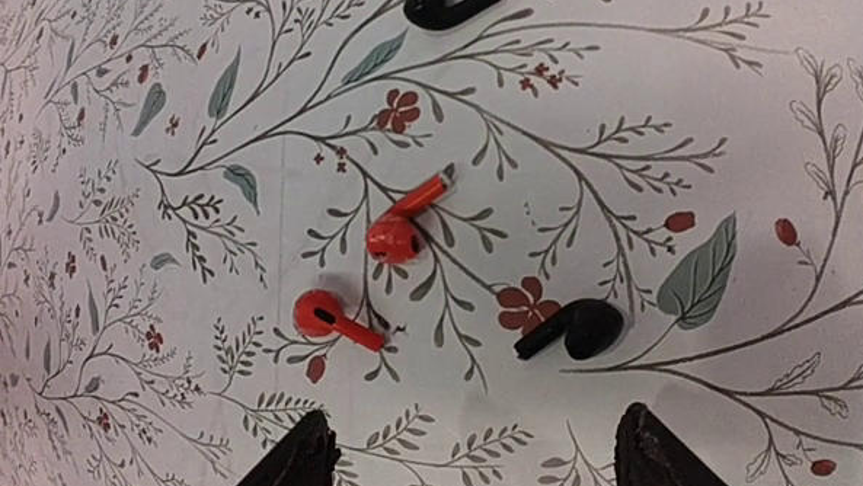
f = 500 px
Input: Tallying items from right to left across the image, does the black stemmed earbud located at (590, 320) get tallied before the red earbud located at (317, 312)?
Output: Yes
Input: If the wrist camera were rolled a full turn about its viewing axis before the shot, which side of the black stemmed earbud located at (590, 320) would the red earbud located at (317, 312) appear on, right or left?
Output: Left
